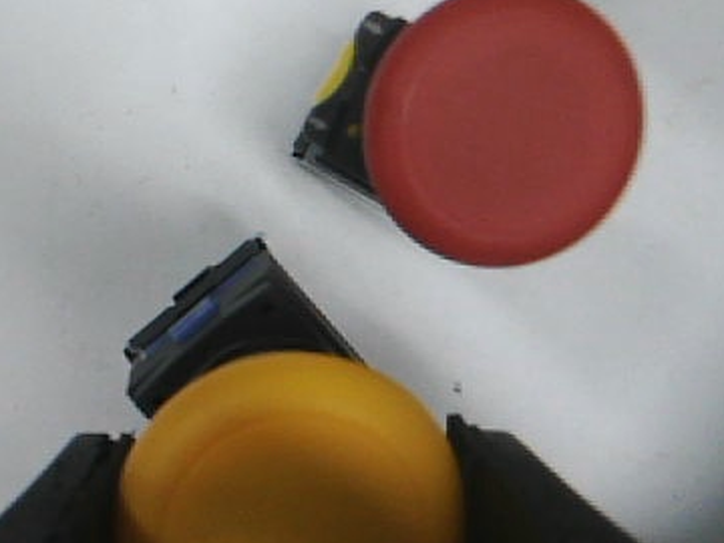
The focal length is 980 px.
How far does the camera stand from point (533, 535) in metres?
0.098

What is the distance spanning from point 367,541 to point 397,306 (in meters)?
0.105

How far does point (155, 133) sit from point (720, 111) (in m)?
0.120

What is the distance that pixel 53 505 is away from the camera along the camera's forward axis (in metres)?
0.100

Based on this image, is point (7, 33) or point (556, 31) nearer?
point (556, 31)

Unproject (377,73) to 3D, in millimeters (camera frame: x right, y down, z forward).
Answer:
(2, -26, 132)

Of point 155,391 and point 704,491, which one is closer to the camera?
point 155,391

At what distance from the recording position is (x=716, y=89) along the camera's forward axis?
21.8 centimetres

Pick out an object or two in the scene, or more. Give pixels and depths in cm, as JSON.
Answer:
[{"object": "yellow button", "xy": [288, 531], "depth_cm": 10.8}, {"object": "red button", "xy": [501, 119], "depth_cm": 13.2}]

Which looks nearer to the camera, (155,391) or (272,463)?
(272,463)

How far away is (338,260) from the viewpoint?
208 millimetres

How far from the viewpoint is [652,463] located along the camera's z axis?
0.227 m

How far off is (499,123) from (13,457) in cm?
12.8

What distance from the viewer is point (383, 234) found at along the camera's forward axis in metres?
0.209

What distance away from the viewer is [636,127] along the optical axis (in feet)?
0.447

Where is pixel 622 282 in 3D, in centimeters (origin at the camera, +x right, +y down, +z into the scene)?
(5.6, 0.2, 22.0)

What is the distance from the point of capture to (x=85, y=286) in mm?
199
